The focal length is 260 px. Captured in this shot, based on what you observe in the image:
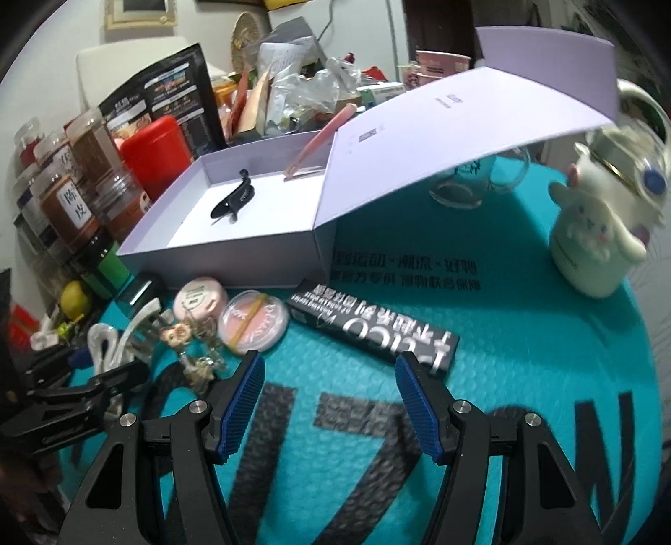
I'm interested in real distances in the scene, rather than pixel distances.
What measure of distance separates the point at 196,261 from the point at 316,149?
0.21m

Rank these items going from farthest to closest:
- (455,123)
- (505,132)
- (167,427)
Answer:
(455,123)
(505,132)
(167,427)

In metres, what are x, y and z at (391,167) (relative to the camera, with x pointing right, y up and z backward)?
(0.038, 0.074, -0.146)

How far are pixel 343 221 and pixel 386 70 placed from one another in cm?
90.1

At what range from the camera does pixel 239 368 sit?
9.7 cm

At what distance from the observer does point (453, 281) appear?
18.9 cm

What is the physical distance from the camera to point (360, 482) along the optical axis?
113 millimetres

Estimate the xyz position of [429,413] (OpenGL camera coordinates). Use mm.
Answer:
(32, -42, -72)

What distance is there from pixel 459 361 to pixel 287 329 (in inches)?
4.80

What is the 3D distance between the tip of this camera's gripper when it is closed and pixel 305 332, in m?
0.06

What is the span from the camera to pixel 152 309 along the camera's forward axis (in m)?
0.16

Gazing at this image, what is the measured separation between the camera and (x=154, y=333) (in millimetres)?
174

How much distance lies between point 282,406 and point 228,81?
73.0 centimetres

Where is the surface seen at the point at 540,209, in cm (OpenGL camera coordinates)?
(26.2, 9.5, -23.2)

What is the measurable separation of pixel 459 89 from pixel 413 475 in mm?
310

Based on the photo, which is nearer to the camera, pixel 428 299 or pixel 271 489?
pixel 271 489

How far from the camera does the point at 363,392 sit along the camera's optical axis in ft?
0.49

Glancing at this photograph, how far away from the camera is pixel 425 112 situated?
0.17 m

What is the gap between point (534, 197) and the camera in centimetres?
24.9

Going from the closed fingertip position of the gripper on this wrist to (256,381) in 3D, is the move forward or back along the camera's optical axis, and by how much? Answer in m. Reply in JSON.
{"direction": "back", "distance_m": 0.026}

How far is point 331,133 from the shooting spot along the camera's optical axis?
0.29 meters

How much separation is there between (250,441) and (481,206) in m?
0.31

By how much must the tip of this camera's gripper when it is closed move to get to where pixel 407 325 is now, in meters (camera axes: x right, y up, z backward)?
(0.046, 0.013, -0.022)

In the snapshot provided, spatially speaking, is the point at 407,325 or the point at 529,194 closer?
the point at 407,325

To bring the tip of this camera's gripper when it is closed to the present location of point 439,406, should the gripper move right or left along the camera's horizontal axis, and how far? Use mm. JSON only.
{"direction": "right", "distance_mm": 36}

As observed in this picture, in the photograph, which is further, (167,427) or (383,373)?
(383,373)

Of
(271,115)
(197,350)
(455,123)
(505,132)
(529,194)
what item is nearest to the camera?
(505,132)
